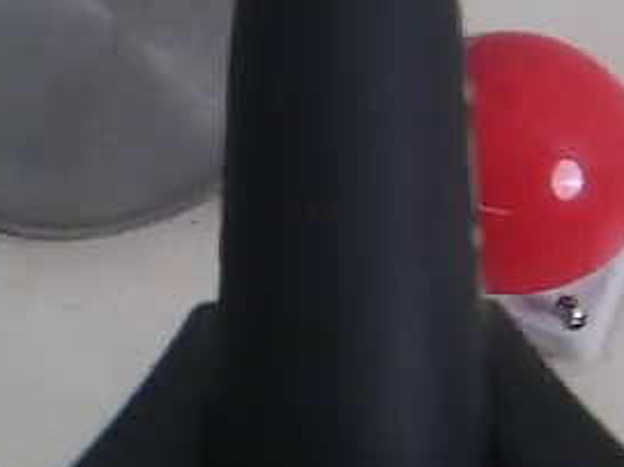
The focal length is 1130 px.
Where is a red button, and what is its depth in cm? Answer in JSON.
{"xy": [560, 134], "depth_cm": 33.4}
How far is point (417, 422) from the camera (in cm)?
8.2
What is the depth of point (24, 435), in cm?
39.1
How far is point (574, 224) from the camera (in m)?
0.330
